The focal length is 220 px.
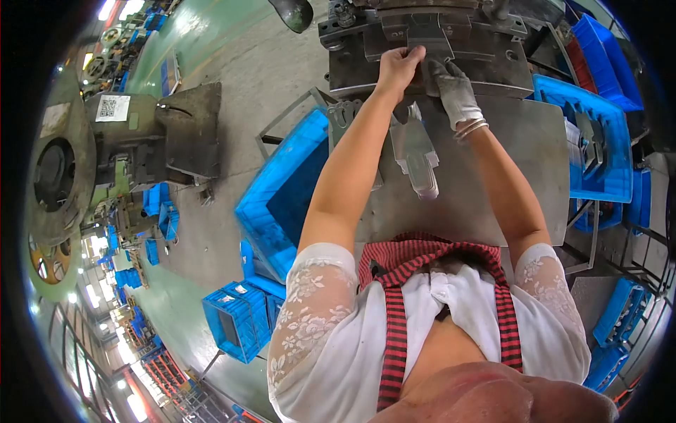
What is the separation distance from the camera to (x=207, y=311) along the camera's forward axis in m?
1.013

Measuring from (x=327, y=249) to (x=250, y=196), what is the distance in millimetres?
512

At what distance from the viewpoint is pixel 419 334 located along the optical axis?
183 millimetres

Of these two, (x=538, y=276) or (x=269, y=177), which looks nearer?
(x=538, y=276)

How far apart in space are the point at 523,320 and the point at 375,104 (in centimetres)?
31.9

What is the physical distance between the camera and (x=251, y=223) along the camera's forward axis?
2.253 feet

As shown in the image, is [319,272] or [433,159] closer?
[319,272]

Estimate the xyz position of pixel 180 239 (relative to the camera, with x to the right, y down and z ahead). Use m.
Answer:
(-2.121, 0.241, 2.002)

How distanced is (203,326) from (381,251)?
3208 millimetres

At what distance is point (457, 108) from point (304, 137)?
455 mm

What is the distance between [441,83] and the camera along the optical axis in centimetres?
25.2

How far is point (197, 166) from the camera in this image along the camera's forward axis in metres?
1.384

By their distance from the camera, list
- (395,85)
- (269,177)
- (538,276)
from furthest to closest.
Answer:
(269,177) > (395,85) > (538,276)

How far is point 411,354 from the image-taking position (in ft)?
0.543

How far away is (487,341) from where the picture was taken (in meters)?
0.153

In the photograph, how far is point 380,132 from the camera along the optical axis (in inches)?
11.41

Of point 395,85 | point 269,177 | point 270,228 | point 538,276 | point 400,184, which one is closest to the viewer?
point 538,276

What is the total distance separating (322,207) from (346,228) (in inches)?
1.62

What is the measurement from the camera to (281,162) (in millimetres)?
611

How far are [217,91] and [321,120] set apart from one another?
1.667 metres

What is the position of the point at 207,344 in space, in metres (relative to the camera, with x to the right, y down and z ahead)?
(-2.279, 1.954, 2.375)

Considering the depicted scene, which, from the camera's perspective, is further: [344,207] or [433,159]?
[433,159]

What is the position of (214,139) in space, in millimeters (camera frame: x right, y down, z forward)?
(-1180, -683, 1467)
